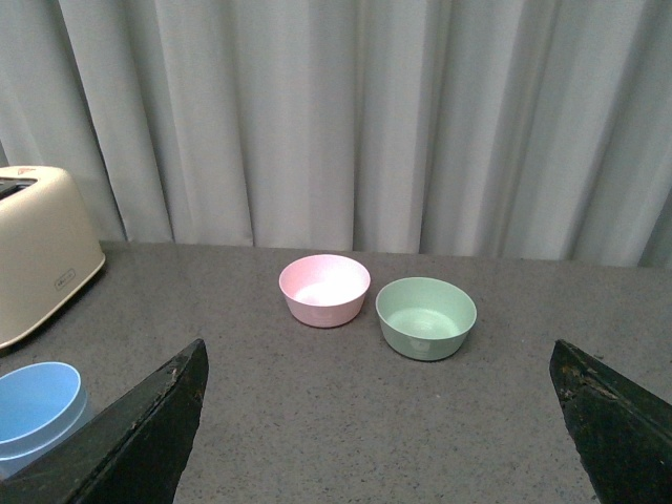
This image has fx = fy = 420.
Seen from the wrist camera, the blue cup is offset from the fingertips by 26.0 centimeters left.
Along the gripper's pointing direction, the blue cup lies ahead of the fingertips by 16.8 centimeters.
